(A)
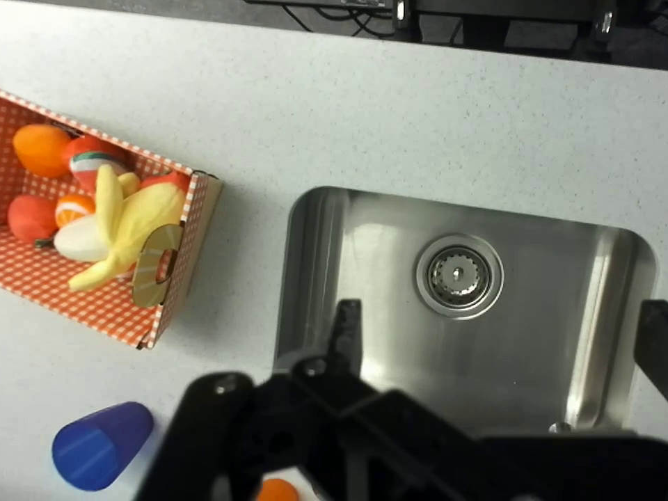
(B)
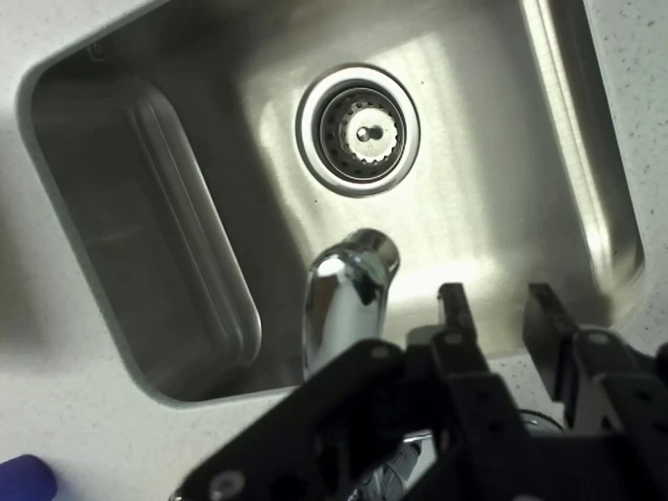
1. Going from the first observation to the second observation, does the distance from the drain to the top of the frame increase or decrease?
Decrease.
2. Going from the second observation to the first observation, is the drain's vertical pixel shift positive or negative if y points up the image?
Negative.
